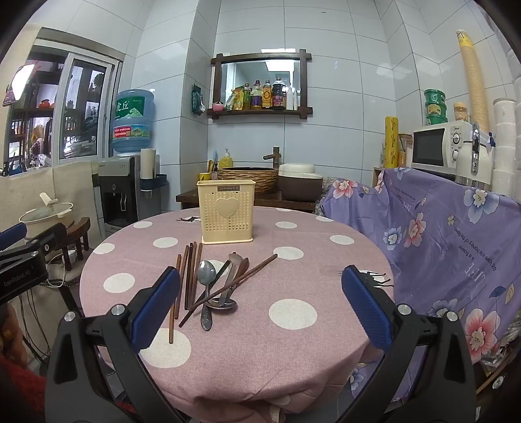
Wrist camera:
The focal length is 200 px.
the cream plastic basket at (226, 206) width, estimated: 13.1cm.
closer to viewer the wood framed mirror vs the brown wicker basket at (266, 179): The brown wicker basket.
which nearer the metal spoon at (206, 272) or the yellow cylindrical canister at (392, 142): The metal spoon.
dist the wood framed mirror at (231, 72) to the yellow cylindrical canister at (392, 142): 129.6cm.
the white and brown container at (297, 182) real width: 22.0cm.
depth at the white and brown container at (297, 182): 95.5cm.
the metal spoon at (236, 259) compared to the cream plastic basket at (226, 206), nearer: The metal spoon.
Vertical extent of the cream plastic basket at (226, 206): 15.3cm.
